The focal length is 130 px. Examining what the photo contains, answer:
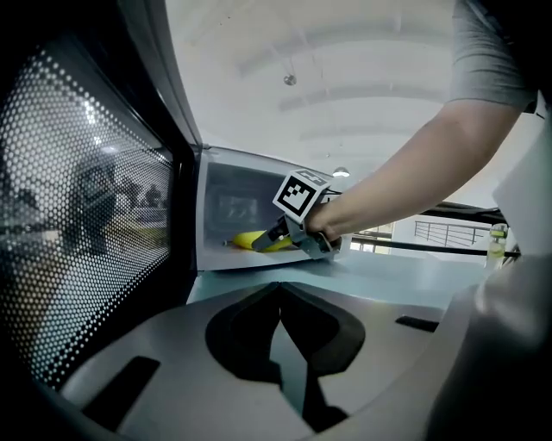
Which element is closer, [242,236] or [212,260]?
[212,260]

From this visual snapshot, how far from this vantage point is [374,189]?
0.512 feet

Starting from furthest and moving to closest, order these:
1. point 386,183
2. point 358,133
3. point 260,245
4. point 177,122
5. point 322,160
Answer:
point 322,160, point 358,133, point 260,245, point 386,183, point 177,122

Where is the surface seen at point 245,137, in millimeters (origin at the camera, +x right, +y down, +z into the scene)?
(-646, -1673, 2356)

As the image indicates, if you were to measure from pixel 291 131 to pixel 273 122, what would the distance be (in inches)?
37.90

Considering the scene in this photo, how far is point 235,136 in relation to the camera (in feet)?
7.01

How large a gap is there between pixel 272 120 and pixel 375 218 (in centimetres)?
376.6

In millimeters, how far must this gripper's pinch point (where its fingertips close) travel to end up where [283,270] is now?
195

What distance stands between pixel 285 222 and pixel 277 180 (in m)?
0.13

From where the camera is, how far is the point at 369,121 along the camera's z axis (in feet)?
8.76

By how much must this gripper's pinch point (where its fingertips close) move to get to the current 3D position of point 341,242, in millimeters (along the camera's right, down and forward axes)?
(118, -8, 130)

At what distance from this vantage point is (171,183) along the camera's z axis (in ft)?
0.42

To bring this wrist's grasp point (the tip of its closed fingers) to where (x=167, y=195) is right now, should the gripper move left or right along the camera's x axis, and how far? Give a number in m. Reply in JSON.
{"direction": "left", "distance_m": 0.138}

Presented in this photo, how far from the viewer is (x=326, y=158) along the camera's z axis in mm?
4656

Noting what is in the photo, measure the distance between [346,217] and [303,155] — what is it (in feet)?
17.02

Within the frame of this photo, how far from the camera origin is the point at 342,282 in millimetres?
240

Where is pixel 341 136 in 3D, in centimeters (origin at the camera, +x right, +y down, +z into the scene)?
(206.1, -265.3, 349.8)

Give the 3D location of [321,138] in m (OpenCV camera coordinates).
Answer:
(1.448, -2.682, 3.769)

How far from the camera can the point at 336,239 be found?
23.9 cm

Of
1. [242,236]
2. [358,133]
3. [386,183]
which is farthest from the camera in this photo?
[358,133]

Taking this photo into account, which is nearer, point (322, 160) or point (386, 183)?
point (386, 183)

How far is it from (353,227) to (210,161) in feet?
0.91

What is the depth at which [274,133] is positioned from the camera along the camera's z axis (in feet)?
10.26

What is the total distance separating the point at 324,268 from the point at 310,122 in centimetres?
420.6

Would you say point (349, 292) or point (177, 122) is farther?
point (349, 292)

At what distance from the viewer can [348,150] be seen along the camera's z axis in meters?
4.01

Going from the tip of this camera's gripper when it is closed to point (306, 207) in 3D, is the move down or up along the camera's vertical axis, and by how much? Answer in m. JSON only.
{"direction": "up", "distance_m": 0.073}
